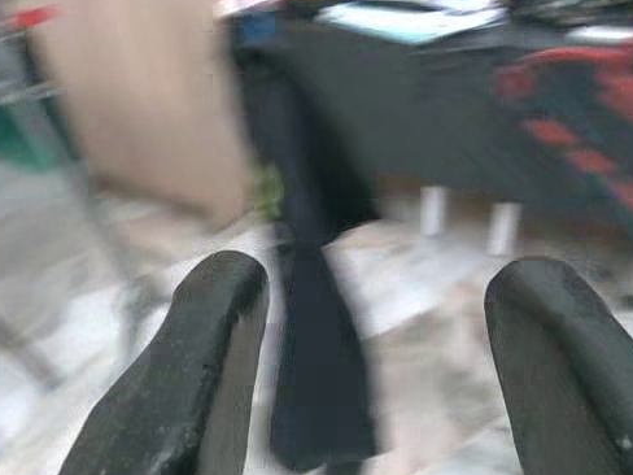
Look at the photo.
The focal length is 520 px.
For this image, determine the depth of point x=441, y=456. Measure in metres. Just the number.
0.886
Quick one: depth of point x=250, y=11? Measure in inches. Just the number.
49.9
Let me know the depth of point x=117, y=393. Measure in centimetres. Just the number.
6.4
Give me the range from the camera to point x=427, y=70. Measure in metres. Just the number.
1.024
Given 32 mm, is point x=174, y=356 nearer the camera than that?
no
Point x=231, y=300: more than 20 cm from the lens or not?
no
